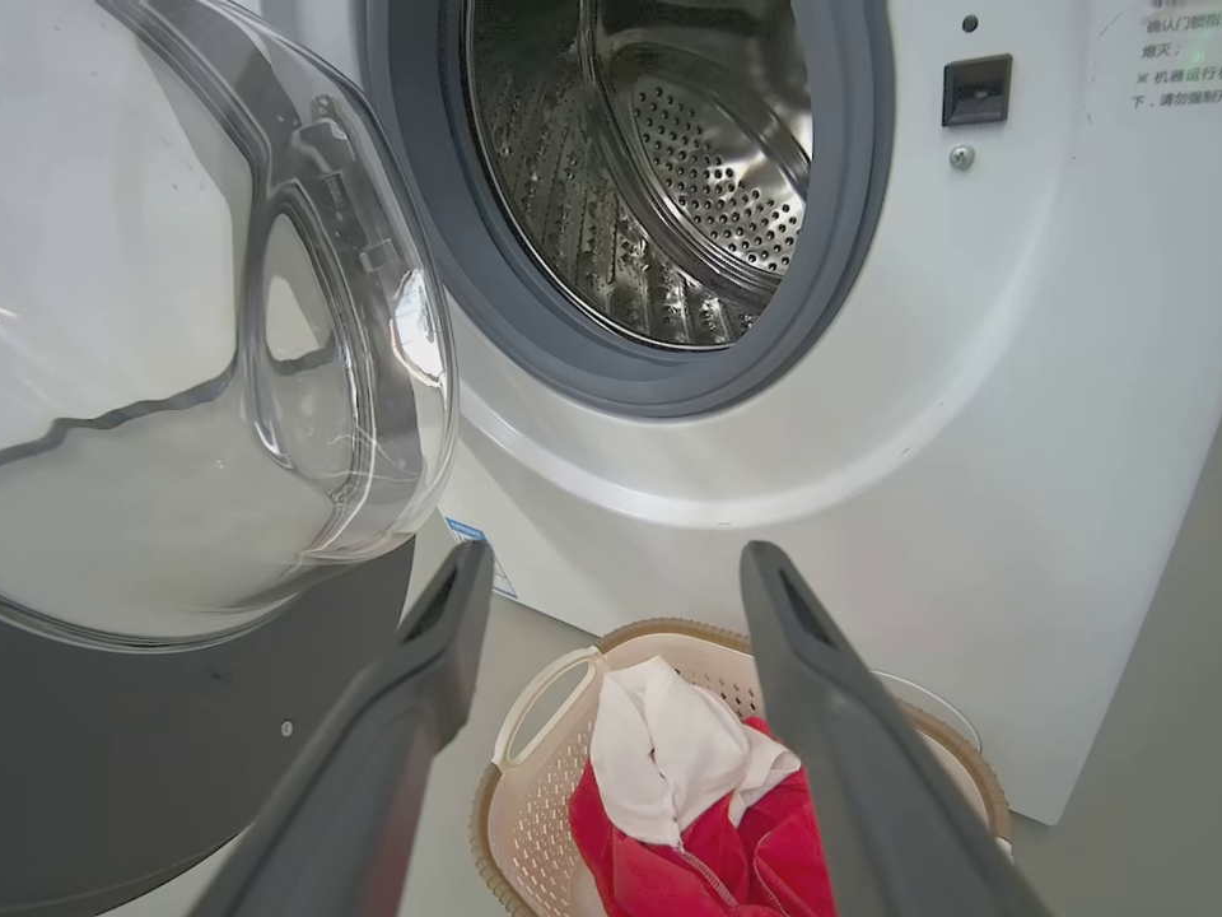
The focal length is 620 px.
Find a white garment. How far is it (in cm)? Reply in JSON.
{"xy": [679, 755], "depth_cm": 40.9}
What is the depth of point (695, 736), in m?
0.41
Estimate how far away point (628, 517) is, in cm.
49.7
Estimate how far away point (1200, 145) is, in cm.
18.9
